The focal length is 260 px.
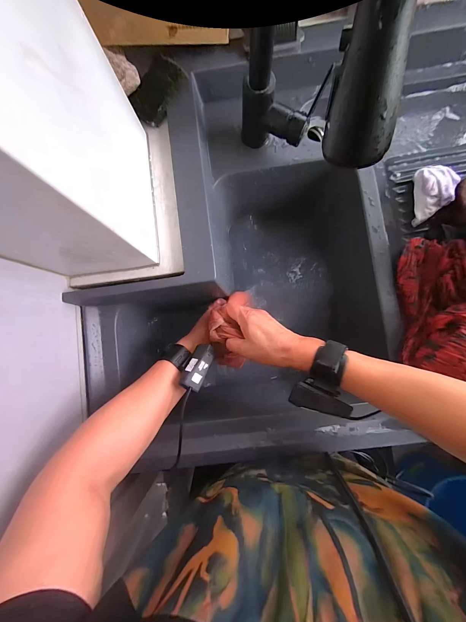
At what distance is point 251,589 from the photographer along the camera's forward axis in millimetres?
176

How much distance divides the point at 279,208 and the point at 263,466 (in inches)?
19.46

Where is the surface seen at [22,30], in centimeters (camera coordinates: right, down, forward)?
(-13.0, -17.3, 16.0)

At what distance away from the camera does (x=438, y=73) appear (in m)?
0.430

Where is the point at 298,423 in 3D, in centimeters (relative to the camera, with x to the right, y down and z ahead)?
(10.1, 17.3, 39.8)

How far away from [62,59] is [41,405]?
36.0 centimetres

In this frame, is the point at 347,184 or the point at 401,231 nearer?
the point at 401,231

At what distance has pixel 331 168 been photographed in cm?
48.4

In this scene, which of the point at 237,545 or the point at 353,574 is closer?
the point at 353,574

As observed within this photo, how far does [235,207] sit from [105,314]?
319 mm

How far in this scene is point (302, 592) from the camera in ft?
0.546

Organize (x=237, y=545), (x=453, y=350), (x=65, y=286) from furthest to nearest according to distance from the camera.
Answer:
(x=65, y=286)
(x=453, y=350)
(x=237, y=545)

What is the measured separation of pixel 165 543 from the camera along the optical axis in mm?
222

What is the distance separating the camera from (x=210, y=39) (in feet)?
1.218

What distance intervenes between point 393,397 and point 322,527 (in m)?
0.143

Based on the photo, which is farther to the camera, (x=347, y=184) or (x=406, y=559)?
(x=347, y=184)

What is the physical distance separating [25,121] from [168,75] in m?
0.318

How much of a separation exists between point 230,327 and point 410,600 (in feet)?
0.966

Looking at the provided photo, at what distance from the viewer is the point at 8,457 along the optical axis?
0.284 meters

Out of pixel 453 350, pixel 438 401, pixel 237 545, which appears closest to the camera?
pixel 237 545

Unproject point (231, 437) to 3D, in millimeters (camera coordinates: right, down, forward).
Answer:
(-3, 200, 410)

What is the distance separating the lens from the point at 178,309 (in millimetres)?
547

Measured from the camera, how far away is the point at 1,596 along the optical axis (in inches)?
6.97
